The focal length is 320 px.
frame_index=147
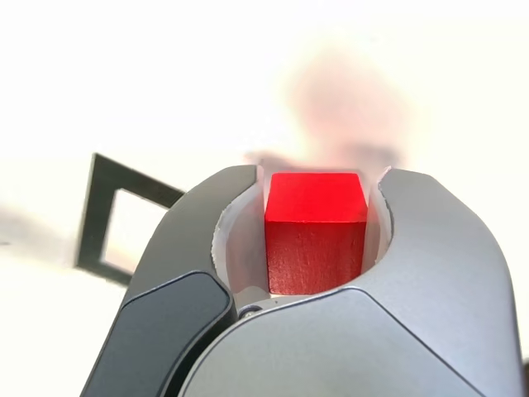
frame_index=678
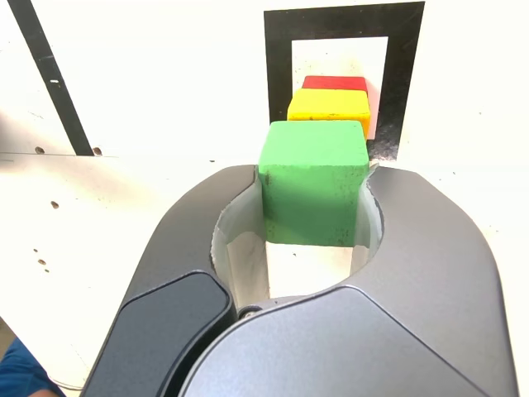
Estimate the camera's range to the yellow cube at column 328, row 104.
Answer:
Relative to the camera, the yellow cube at column 328, row 104 sits at a depth of 0.165m.
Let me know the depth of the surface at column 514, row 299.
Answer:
The image puts the surface at column 514, row 299 at a depth of 0.301m.
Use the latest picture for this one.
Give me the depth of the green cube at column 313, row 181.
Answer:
The distance from the camera to the green cube at column 313, row 181 comes out to 0.108m.
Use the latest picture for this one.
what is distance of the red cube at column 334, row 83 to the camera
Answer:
The scene depth at the red cube at column 334, row 83 is 0.212m.
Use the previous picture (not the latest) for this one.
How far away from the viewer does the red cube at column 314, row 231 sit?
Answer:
The image puts the red cube at column 314, row 231 at a depth of 0.116m.
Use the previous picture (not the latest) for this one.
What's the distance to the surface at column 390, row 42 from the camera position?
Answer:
The distance between the lens and the surface at column 390, row 42 is 0.137m.
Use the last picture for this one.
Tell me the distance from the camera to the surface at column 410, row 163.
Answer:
Seen from the camera, the surface at column 410, row 163 lies at a depth of 0.247m.
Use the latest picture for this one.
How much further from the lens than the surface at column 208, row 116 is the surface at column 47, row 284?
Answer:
Relative to the camera, the surface at column 47, row 284 is deeper than the surface at column 208, row 116 by 0.188m.
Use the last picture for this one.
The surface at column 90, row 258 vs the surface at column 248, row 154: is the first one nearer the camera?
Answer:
No
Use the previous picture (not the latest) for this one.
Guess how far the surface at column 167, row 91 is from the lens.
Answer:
The surface at column 167, row 91 is at a depth of 0.159m.
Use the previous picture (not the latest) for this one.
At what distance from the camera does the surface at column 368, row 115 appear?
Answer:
The surface at column 368, row 115 is at a depth of 0.154m.
